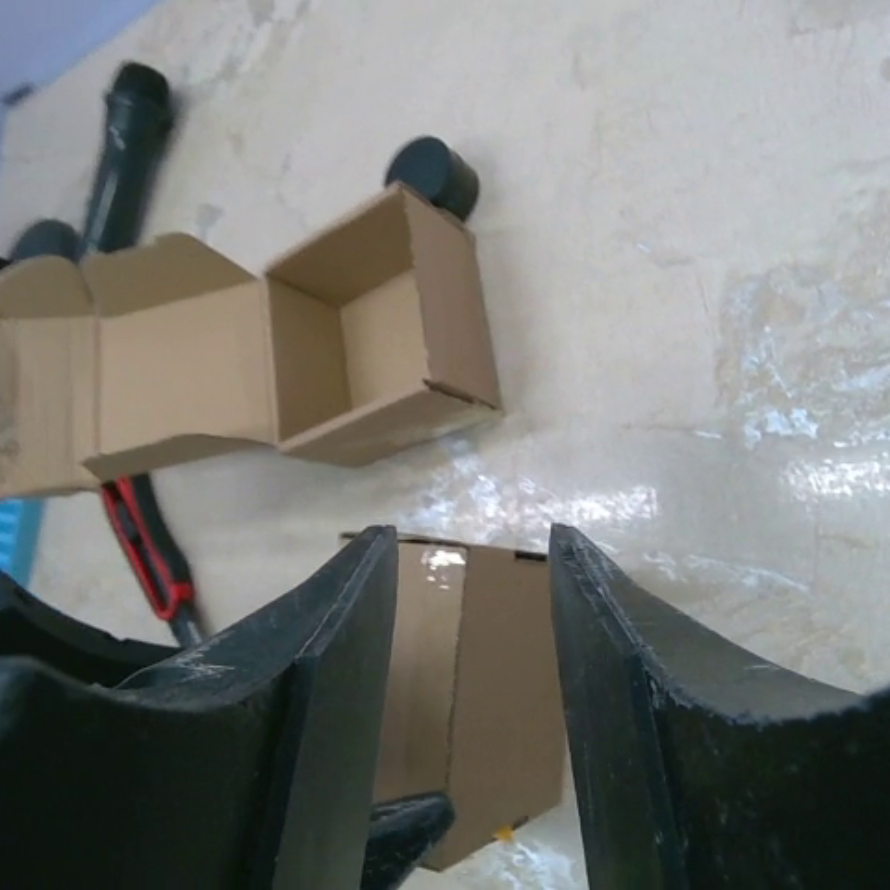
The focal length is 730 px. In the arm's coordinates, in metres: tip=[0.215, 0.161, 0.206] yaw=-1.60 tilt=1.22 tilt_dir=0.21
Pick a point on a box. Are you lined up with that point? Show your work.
Box: at (151, 356)
Where the gripper would land if lowered vertically: (728, 601)
Gap right in the image ~ -0.276 m
Gap up in the image ~ 0.140 m
Image right, in the arm's axes = (cos(yaw), sin(yaw)) = (cos(-1.60), sin(-1.60)) = (-0.029, -1.000)
Image up, in the arm's axes = (-sin(yaw), cos(yaw)) = (1.000, -0.029)
Move = gap right * image right + gap up * image up = -0.276 * (-0.029, -1.000) + 0.140 * (1.000, -0.029) = (0.148, 0.272) m
Goal = tip + move = (0.215, 0.161) + (0.148, 0.272) = (0.363, 0.433) m
Length of the move = sqrt(0.148**2 + 0.272**2) = 0.310 m
Lined up (within 0.02 m)? 0.310 >= 0.02, so no
